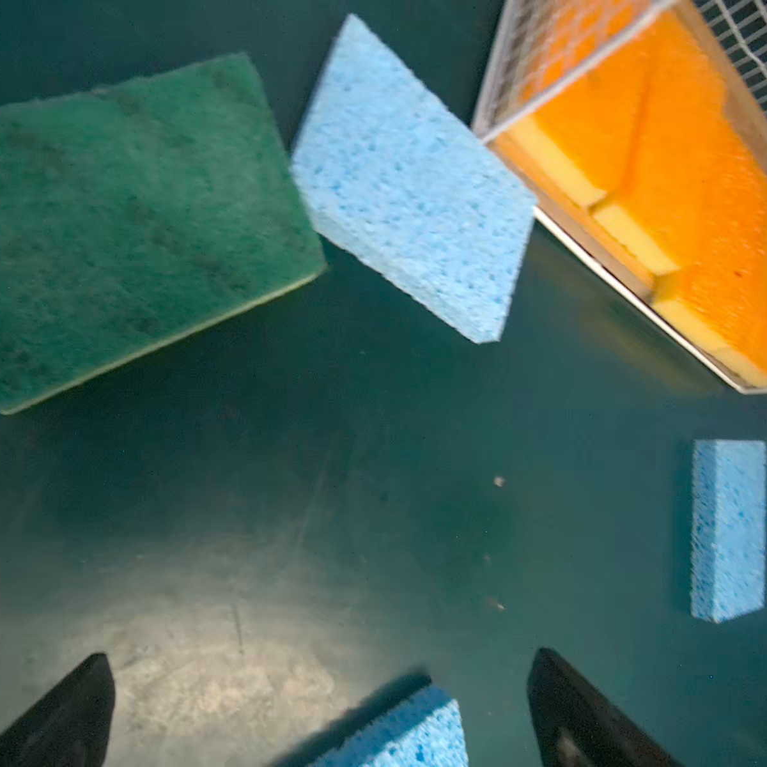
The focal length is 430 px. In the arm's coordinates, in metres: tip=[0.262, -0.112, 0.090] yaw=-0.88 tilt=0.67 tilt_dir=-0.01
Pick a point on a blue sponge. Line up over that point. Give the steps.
Blue sponge: at (405, 732)
Where the gripper would land: (231, 555)
Error right in the picture ≈ 0.070 m
Error up in the picture ≈ -0.075 m
Picture right, in the arm's axes = (cos(yaw), sin(yaw)) = (cos(-0.88), sin(-0.88)) = (0.637, -0.771)
Picture up, in the arm's axes = (-sin(yaw), cos(yaw)) = (0.771, 0.637)
Move = error right × picture right + error up × picture up = 0.070 × (0.637, -0.771) + (-0.075) × (0.771, 0.637) = (-0.013, -0.102) m
New position = tip + move = (0.262, -0.112) + (-0.013, -0.102) = (0.249, -0.214) m
Distance to move = √((-0.013)² + (-0.102)²) = 0.103 m
Lined up already (within 0.02 m)? 0.103 ≥ 0.02, so no
